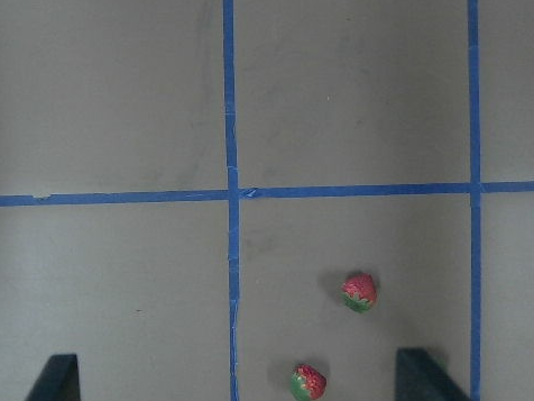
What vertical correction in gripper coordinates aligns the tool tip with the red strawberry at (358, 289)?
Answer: 8.0 centimeters down
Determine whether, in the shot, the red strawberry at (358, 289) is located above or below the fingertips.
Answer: Above
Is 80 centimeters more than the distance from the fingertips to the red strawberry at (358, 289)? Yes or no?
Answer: Yes
